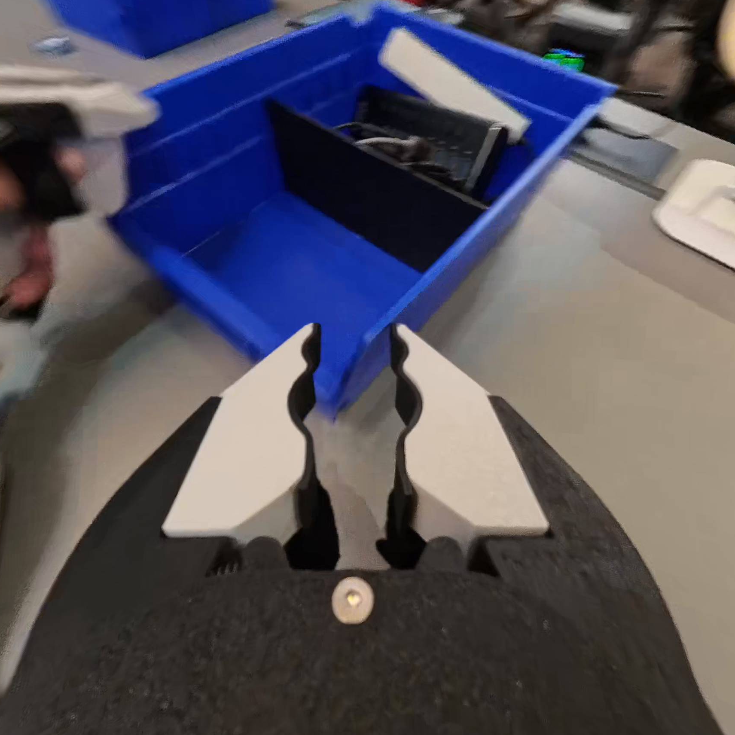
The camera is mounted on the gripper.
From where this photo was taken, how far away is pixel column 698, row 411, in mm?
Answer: About 242 millimetres
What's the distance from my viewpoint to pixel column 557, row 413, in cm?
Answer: About 23.5 centimetres
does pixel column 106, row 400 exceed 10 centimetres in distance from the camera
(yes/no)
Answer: Yes
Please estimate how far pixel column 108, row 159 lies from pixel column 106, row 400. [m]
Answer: About 0.140 metres
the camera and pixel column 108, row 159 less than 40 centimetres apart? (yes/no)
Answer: Yes
